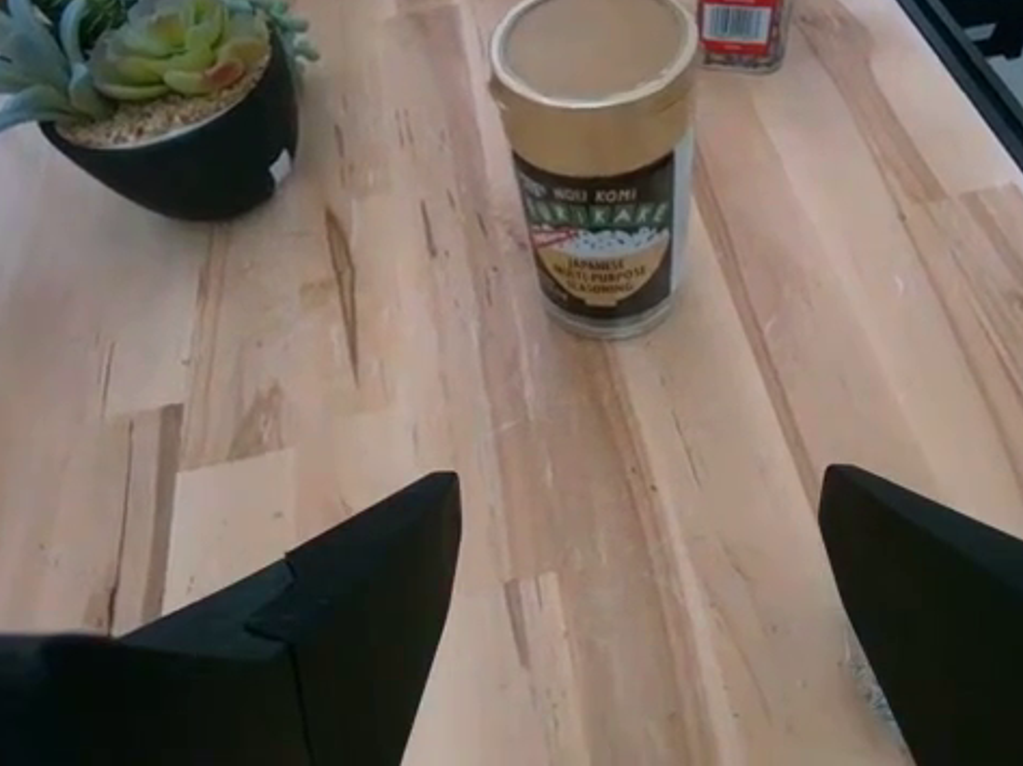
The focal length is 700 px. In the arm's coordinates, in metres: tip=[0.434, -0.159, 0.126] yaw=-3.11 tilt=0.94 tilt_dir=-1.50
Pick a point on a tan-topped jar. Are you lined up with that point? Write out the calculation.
Tan-topped jar: pixel (594, 165)
Where the gripper would land if lowered straight down: (643, 676)
Offset right in the picture ≈ -0.007 m
Offset up in the picture ≈ 0.116 m
Picture right, in the arm's axes = (cos(yaw), sin(yaw)) = (cos(-3.11), sin(-3.11)) = (-1.000, -0.032)
Picture up, in the arm's axes = (-sin(yaw), cos(yaw)) = (0.032, -1.000)
Move = offset right · picture right + offset up · picture up = -0.007 · (-1.000, -0.032) + 0.116 · (0.032, -1.000) = (0.011, -0.116) m
Target = tip + move = (0.434, -0.159) + (0.011, -0.116) = (0.445, -0.275) m
Length of the move = √(0.011² + (-0.116)²) = 0.117 m
Lined up (within 0.02 m)? 0.117 ≥ 0.02, so no
